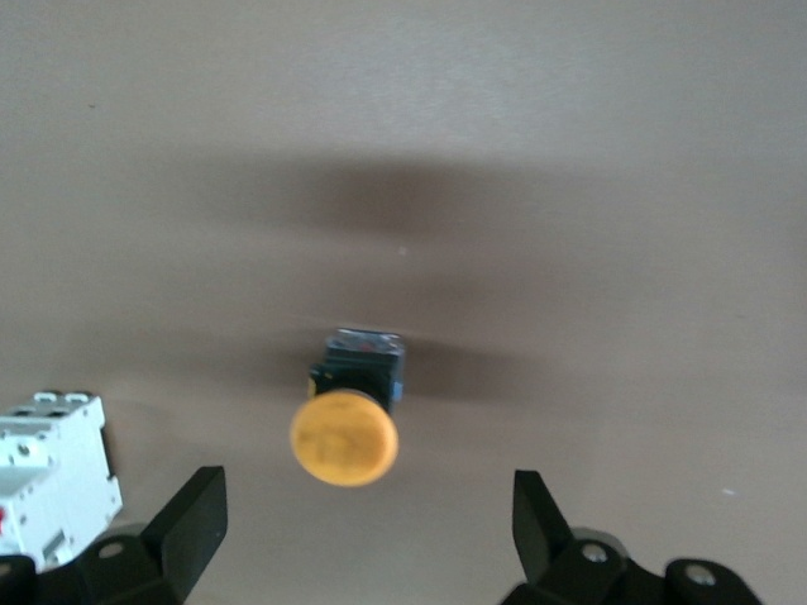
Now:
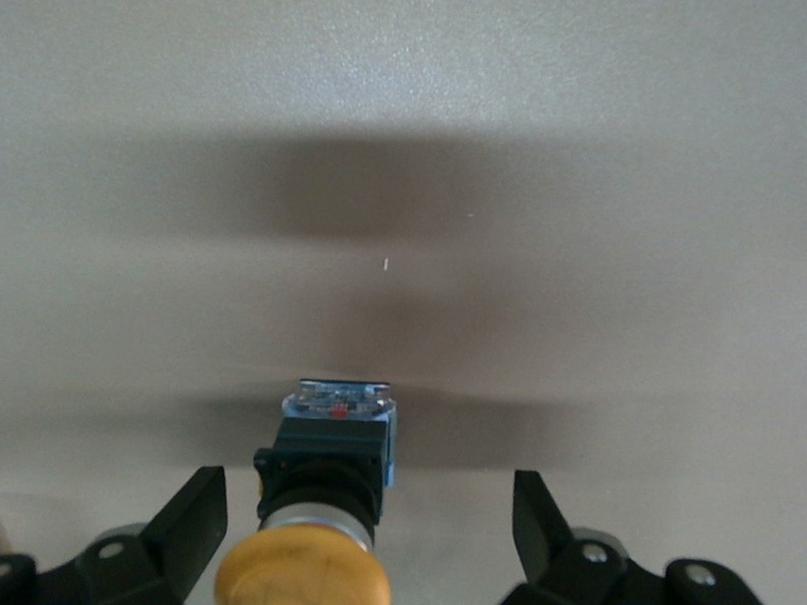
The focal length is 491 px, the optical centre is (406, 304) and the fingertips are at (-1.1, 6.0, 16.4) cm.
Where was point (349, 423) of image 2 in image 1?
[372, 354]
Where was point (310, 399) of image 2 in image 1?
[345, 339]
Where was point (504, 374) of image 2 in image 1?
[485, 334]
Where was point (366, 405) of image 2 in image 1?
[383, 346]
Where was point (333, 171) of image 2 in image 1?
[369, 185]
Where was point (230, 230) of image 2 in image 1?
[293, 223]
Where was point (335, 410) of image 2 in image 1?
[363, 347]
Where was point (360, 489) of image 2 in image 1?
[379, 388]
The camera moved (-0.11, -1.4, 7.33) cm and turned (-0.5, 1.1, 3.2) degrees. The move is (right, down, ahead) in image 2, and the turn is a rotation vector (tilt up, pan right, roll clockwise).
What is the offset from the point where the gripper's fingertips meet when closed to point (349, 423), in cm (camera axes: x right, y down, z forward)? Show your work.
Match in image 1: (372, 354)
Lens distortion: small
Without the rotation = (372, 354) rotated by (0.5, -1.1, -3.2) degrees = (365, 352)
Shift in y = 352 - 423 = -71 px
Pixels from centre = 352 - 304 = 48 px
Depth = (focal length * move down - pixels from centre * move ahead) / shift = (491 * (-1.4) - 48 * 7.33) / (-71) = (-687.4 - 351.84) / (-71) = -1039.24 / (-71) = 14.6 cm
Right of the camera = (x - centre x) * depth / focal length = (349 - 406) * 14.6 / 491 = -1.7 cm
Down from the camera = (y - centre y) * depth / focal length = (423 - 304) * 14.6 / 491 = 3.5 cm
From the fingertips = (right, down, depth) - fingertips = (-1.7, 3.5, 14.6) - (-1.1, 6.0, 16.4) = (-0.6, -2.5, -1.8) cm
Between the fingers? no
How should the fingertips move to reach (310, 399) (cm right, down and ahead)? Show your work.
Match in image 1: (345, 339)
Lens distortion: small
Without the rotation = (345, 339) rotated by (0.5, -1.1, -3.2) degrees = (337, 338)
Shift in y = 338 - 399 = -61 px
Pixels from centre = 338 - 304 = 34 px
Depth = (focal length * move down - pixels from centre * move ahead) / shift = (491 * (-1.4) - 34 * 7.33) / (-61) = (-687.4 - 249.22) / (-61) = -936.62 / (-61) = 15.4 cm
Right of the camera = (x - centre x) * depth / focal length = (310 - 406) * 15.4 / 491 = -3.0 cm
Down from the camera = (y - centre y) * depth / focal length = (399 - 304) * 15.4 / 491 = 3.0 cm
From the fingertips = (right, down, depth) - fingertips = (-3.0, 3.0, 15.4) - (-1.1, 6.0, 16.4) = (-1.9, -3.0, -1.0) cm
Between the fingers? no
